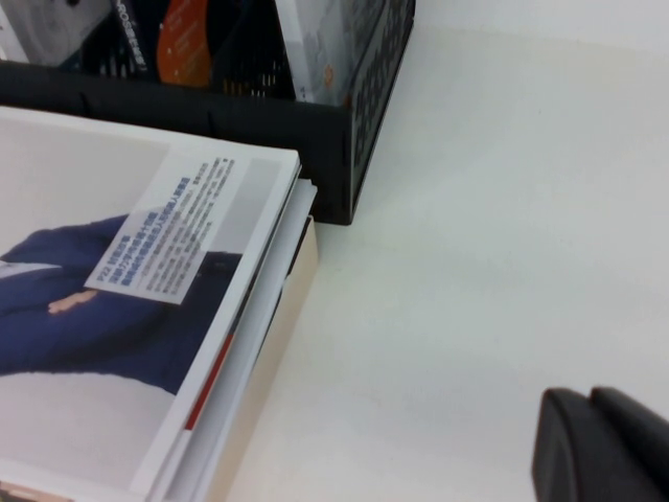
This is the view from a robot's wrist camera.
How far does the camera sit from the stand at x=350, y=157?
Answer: 14.6 in
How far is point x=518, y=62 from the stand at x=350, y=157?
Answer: 9.6 in
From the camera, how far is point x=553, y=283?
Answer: 15.2 in
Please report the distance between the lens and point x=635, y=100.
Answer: 19.6 in
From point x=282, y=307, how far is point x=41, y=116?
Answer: 7.8 in
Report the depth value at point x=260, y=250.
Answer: 12.9 in
